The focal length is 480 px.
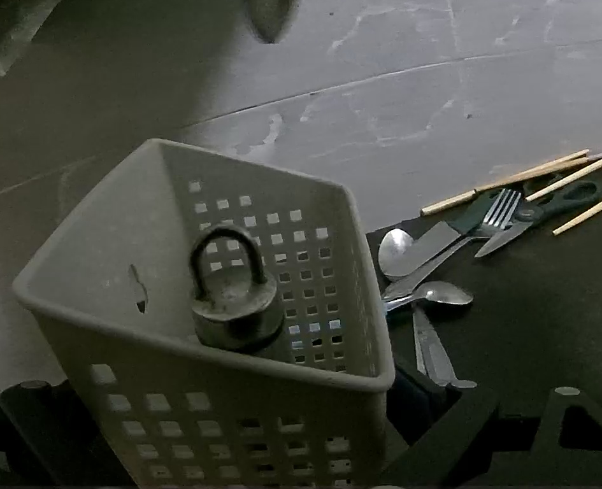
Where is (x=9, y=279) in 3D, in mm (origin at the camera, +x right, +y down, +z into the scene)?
(-267, 33, 380)

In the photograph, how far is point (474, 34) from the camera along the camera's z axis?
15.62 inches

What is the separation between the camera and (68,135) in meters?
0.35

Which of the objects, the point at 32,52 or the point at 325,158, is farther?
the point at 325,158

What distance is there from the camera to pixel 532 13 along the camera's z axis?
1.315ft

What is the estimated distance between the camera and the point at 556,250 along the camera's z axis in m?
0.36

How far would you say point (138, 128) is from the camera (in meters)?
0.36

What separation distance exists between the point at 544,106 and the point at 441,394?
45.6 cm

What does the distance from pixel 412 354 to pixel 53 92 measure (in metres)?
0.33

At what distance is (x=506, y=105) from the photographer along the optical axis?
43.6 cm

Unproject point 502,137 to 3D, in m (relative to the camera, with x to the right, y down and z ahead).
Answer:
(0.209, -0.108, 0.449)

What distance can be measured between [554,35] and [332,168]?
28.8cm

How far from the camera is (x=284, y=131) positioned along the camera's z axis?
0.39 m

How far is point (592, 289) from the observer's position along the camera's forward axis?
0.31 m

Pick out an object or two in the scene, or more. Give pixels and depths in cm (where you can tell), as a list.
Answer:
- fork (499,205): 42.5 cm
- dark table (594,350): 25.9 cm
- padlock (235,311)
- basket (116,242)

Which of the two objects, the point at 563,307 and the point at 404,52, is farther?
the point at 404,52

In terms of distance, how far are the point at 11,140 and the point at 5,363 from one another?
236mm

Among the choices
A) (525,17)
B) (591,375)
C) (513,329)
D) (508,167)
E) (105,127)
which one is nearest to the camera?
(591,375)
